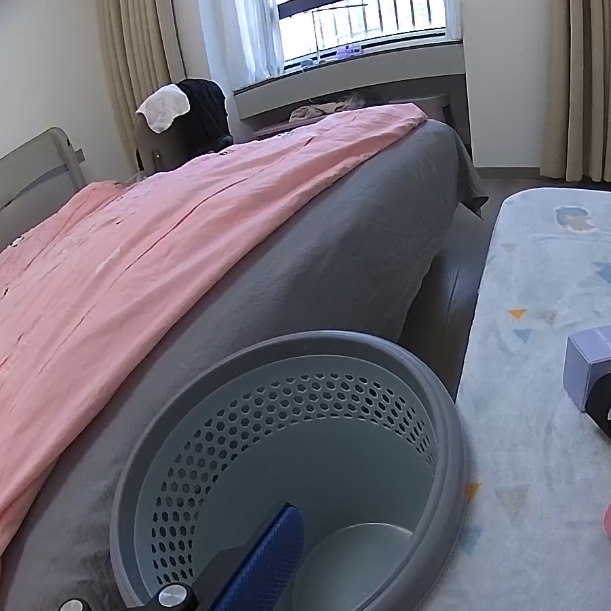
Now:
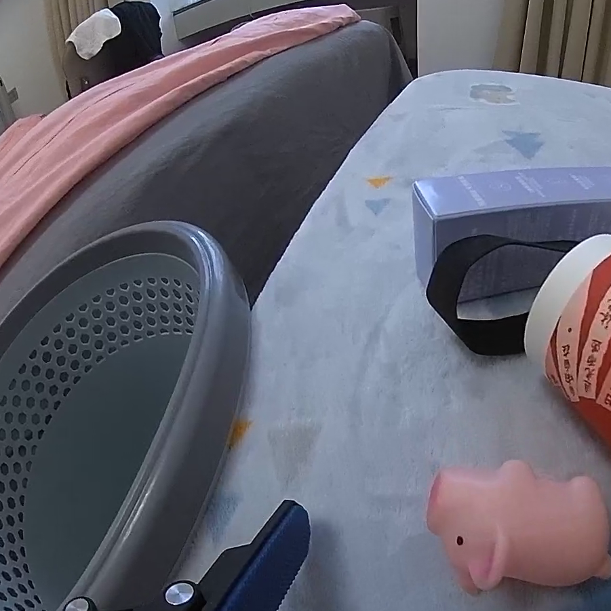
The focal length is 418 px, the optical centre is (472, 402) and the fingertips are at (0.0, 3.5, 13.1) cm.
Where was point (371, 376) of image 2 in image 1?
[553, 455]
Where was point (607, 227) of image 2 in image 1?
out of view
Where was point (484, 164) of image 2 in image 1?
[589, 298]
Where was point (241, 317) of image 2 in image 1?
[457, 418]
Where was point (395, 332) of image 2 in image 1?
[561, 428]
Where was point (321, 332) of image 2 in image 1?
[516, 429]
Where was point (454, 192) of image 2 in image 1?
[597, 343]
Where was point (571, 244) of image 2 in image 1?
out of view
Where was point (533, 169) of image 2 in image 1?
out of view
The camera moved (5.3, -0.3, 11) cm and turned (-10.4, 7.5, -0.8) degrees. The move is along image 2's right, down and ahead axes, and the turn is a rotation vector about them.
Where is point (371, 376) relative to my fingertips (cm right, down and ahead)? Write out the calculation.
Same point in image 1: (553, 455)
Lens distortion: small
Corrected for the turn = (553, 455) rotated by (10.4, -7.5, 0.8) degrees = (497, 379)
Disparity in x = 497 - 371 = 126 px
Pixels from centre = 497 - 472 = 25 px
Depth = (focal length * move right - pixels from centre * move ahead) / disparity = (418 * 5.3 - 25 * 11) / 126 = (2215.4 - 275) / 126 = 1940.4 / 126 = 15.4 cm
Right of the camera = (x - centre x) * depth / focal length = (371 - 472) * 15.4 / 418 = -3.7 cm
Down from the camera = (y - centre y) * depth / focal length = (376 - 402) * 15.4 / 418 = -1.0 cm
From the fingertips = (right, down, depth) - fingertips = (-3.7, -1.0, 15.4) - (0.0, 3.5, 13.1) = (-3.7, -4.5, 2.3) cm
Between the fingers? no
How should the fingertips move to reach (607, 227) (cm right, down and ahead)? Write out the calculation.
Same point in image 1: out of view, so can't triangulate
Depth: about 15.8 cm
Right of the camera: about 5.7 cm
Down from the camera: about -7.3 cm
From the fingertips = (right, down, depth) - fingertips = (5.7, -7.3, 15.8) - (0.0, 3.5, 13.1) = (5.7, -10.8, 2.7) cm
Between the fingers? no
